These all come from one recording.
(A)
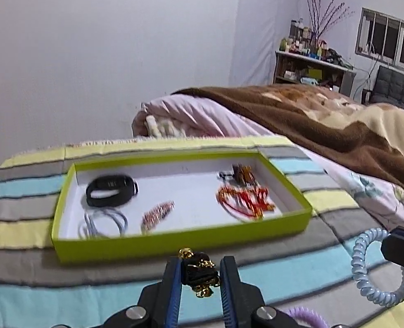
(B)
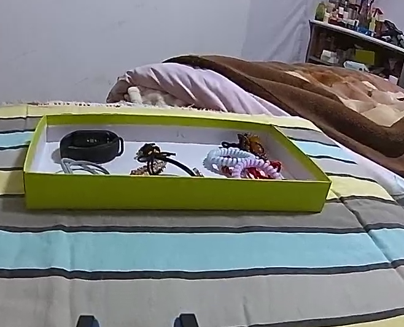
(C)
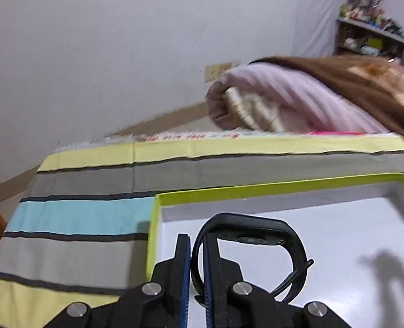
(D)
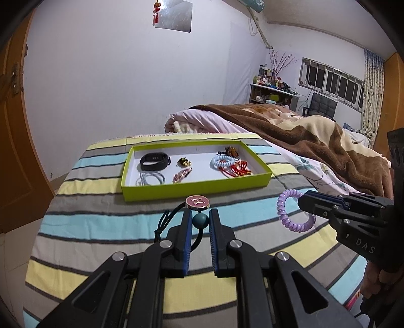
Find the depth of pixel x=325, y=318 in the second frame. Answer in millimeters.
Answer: 232 mm.
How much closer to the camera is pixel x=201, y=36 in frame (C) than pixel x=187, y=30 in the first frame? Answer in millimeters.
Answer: 317 mm.
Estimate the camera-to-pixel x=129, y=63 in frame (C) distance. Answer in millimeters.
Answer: 1029 mm.
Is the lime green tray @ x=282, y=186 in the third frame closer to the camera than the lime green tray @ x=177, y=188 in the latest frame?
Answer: Yes.
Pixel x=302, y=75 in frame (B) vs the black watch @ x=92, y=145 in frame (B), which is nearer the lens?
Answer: The black watch @ x=92, y=145 in frame (B).
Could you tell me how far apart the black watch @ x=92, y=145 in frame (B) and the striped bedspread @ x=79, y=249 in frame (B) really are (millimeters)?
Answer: 172 mm.
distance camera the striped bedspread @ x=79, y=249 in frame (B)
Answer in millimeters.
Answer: 251 mm.
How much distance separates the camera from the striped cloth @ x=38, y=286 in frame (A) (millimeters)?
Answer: 178 mm.
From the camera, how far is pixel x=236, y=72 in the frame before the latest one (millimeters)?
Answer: 578 mm.
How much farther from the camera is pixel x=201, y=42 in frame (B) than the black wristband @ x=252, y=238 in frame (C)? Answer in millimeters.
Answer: 1690 mm.
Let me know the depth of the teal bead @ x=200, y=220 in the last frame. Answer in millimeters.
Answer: 111 mm.
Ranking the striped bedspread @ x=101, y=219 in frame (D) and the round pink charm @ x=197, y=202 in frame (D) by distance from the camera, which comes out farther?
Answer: The striped bedspread.
